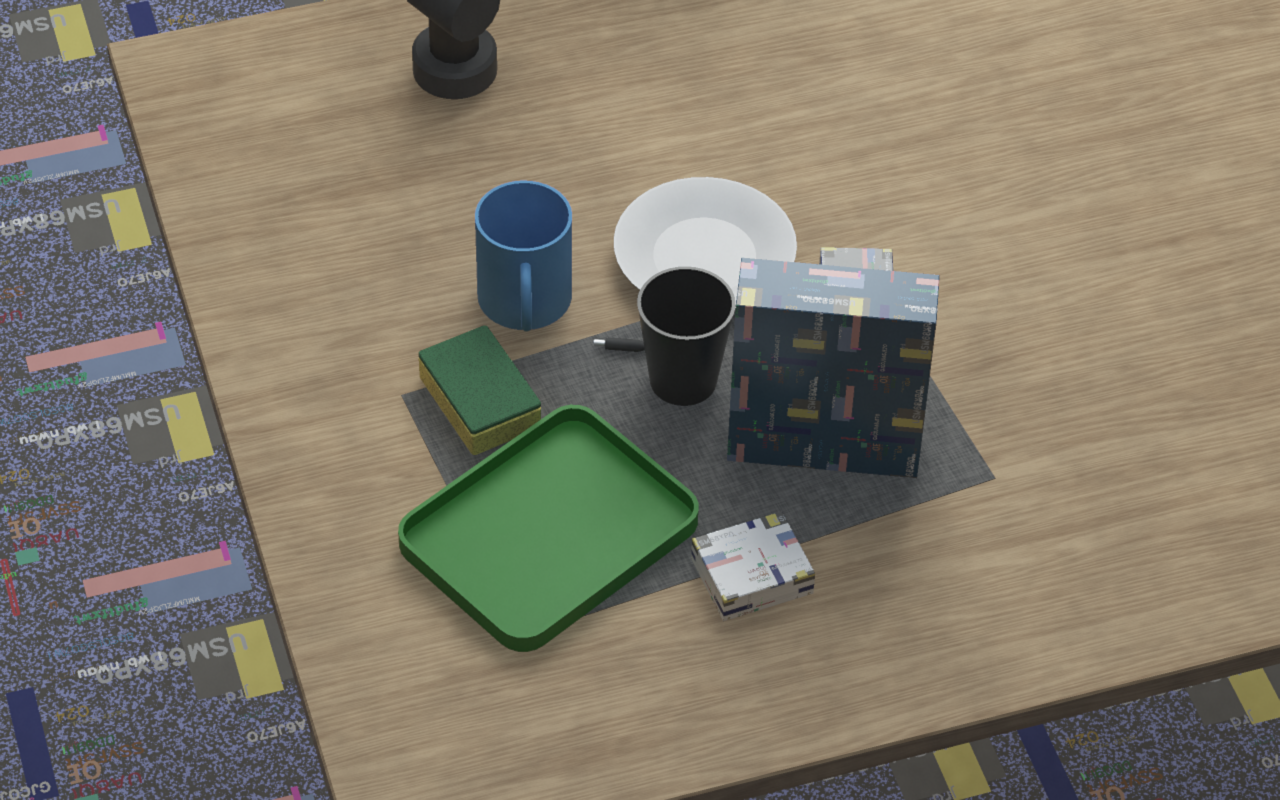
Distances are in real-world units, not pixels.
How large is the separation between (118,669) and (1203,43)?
4.555 feet

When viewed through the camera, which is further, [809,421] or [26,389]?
[26,389]

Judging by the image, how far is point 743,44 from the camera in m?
3.315

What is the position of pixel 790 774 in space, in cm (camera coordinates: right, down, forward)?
(12.4, 30.8, 276.2)

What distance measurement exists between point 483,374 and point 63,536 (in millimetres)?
1059

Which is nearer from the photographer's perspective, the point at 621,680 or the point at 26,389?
the point at 621,680

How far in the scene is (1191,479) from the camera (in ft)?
9.724

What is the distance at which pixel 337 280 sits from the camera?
122.11 inches

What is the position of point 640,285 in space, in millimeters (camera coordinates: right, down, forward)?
(0, -105, 3075)

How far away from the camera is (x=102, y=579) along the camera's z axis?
12.607 feet

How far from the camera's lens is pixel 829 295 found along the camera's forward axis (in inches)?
110.99

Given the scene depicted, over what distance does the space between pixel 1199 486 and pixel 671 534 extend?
47.4cm

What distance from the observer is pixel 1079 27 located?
3339 millimetres

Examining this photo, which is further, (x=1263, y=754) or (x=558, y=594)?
(x=1263, y=754)

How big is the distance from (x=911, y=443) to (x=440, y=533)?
0.417 meters

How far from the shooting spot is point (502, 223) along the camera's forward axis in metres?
3.072

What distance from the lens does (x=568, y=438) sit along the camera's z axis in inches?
117.23
